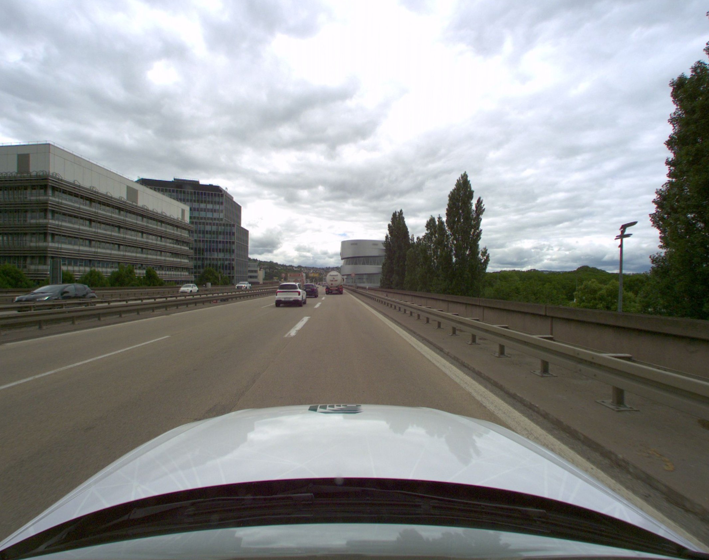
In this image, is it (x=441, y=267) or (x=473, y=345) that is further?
(x=441, y=267)

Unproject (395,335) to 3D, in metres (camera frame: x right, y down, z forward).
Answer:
(1.20, 1.61, 9.63)

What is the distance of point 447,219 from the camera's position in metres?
42.8

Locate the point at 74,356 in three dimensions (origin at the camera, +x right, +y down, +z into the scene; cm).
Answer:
(-613, 164, 659)

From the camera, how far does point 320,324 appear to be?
478 inches

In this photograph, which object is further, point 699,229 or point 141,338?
point 699,229

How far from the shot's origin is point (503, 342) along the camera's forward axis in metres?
5.85

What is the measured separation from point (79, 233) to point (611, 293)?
299 feet

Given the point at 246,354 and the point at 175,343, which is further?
the point at 175,343

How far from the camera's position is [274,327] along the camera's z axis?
11.1 metres

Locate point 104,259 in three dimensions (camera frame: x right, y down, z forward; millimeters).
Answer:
(-55197, -4416, 67064)

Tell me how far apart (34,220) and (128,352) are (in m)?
74.0

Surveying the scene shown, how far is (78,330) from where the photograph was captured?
10.6 m

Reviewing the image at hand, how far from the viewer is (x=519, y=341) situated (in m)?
5.41

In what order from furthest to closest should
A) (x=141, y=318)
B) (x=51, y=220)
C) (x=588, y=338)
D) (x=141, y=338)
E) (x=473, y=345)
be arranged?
1. (x=51, y=220)
2. (x=141, y=318)
3. (x=141, y=338)
4. (x=473, y=345)
5. (x=588, y=338)

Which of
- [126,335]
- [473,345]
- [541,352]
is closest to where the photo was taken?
[541,352]

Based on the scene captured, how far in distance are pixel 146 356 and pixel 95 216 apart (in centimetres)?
8037

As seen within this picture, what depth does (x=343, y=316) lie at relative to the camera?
15310 mm

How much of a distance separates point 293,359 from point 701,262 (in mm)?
15244

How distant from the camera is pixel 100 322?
12172 mm

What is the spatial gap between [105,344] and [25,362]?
75.8 inches

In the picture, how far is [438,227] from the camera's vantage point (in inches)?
1669

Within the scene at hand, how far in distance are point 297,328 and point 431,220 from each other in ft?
145
